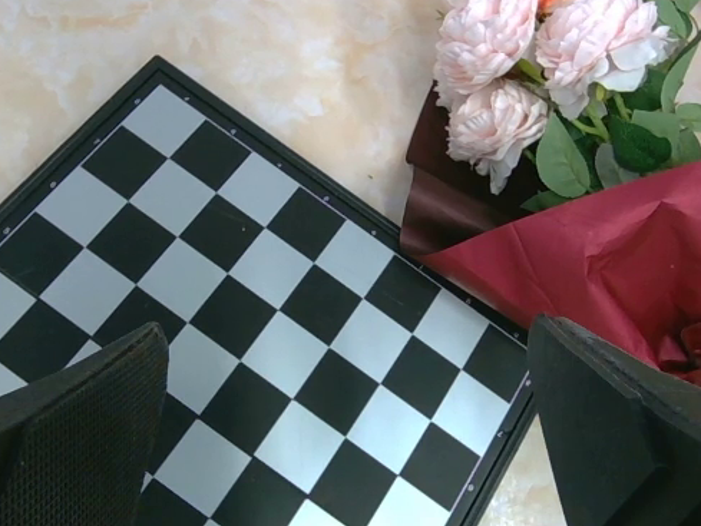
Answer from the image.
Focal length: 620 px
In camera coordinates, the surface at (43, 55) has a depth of 16in.
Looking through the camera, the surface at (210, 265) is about 14in away.
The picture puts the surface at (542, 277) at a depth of 13in.
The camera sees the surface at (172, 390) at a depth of 13in.
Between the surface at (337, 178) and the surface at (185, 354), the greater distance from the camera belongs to the surface at (337, 178).
